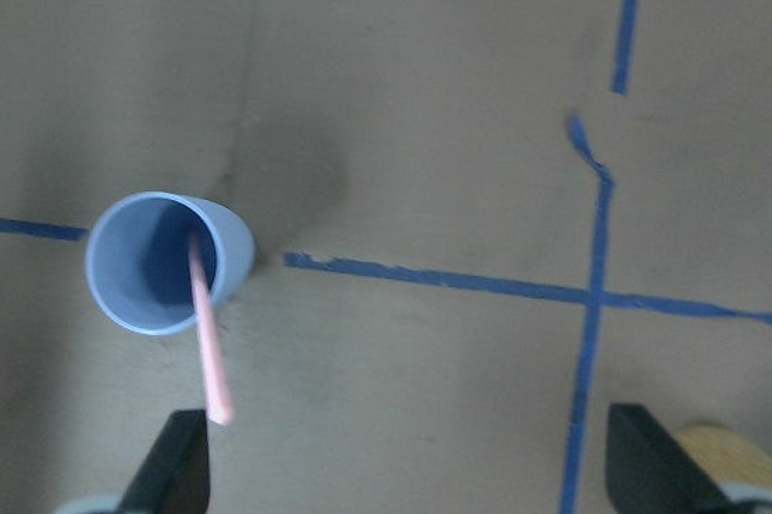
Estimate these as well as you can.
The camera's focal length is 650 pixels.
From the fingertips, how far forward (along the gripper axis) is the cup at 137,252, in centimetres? 24.7 centimetres
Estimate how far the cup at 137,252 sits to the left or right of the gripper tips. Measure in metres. left by 0.148 metres
